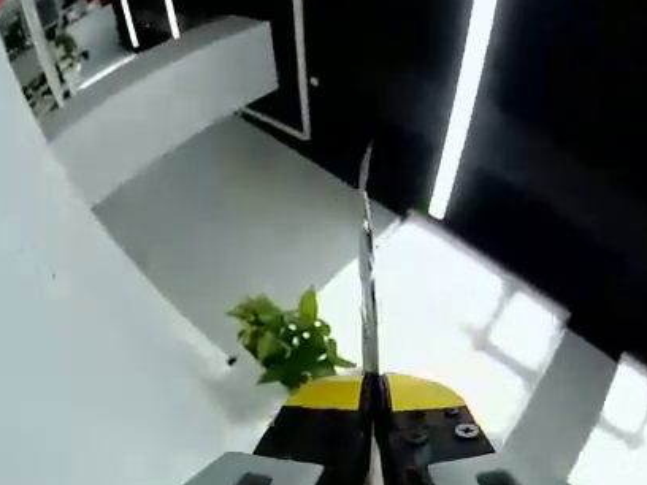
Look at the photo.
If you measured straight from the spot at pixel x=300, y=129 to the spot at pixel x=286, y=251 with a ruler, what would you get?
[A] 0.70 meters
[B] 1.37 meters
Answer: B
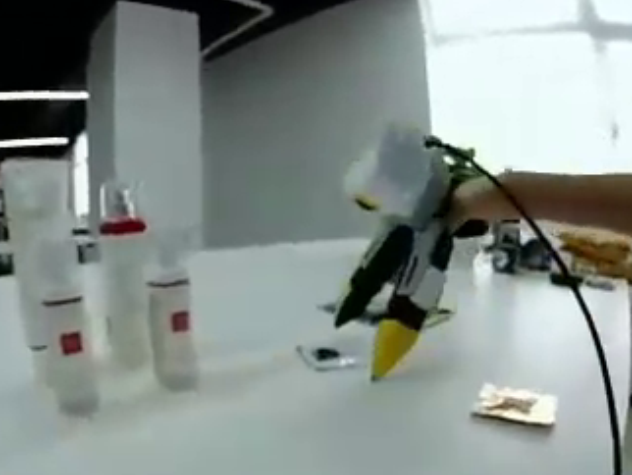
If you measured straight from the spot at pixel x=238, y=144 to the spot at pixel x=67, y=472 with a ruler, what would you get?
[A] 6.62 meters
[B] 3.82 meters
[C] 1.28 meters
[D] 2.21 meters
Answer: B
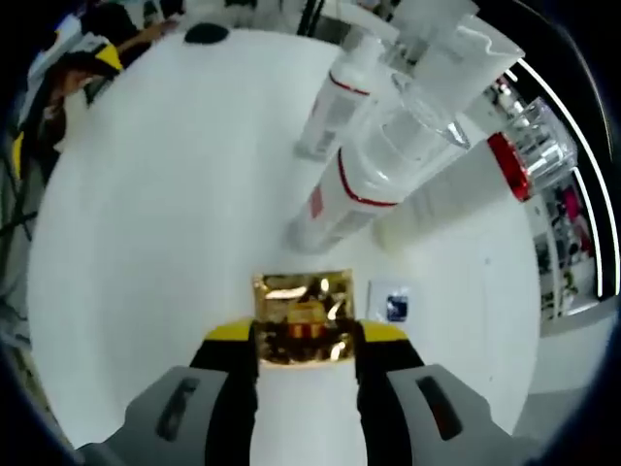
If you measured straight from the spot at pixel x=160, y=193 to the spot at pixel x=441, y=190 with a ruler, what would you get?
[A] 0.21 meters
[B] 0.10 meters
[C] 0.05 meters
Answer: A
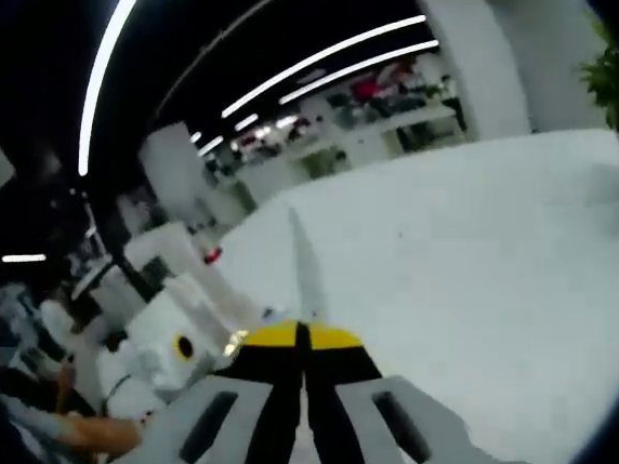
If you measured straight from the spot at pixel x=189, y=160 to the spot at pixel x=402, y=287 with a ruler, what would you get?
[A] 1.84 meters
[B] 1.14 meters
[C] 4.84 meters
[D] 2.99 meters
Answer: C
